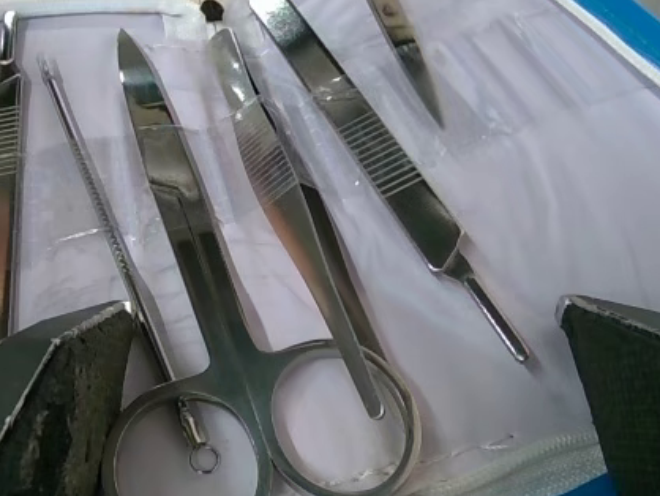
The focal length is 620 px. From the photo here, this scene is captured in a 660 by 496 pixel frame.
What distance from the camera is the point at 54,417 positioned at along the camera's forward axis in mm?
68

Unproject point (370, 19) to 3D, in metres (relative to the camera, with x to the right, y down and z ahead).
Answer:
(0.010, -0.057, 0.160)

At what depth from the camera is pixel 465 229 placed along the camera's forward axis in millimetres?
115

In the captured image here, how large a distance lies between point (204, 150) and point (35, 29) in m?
0.076

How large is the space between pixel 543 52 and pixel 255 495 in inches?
4.41

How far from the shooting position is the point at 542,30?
0.148 metres

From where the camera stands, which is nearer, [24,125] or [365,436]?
[365,436]

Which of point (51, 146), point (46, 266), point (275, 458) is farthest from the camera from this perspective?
point (51, 146)

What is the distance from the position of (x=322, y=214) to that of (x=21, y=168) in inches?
2.58

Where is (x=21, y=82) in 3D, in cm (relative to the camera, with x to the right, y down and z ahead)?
(-7.6, -4.1, 15.1)

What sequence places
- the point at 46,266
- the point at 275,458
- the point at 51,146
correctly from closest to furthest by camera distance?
the point at 275,458
the point at 46,266
the point at 51,146

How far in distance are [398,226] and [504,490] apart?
49mm

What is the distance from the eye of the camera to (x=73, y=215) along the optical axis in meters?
0.121

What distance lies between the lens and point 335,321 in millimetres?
104

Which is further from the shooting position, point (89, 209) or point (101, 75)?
point (101, 75)

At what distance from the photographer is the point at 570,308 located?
0.315 ft

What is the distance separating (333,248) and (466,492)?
0.153 ft

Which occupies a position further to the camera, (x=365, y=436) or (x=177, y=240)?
(x=177, y=240)

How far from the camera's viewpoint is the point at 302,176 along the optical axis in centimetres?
12.6

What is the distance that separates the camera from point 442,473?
0.089 meters

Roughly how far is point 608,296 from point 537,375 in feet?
0.062

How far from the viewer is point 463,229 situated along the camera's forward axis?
4.50 inches

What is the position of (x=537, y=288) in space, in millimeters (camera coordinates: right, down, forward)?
(35, 7, 106)
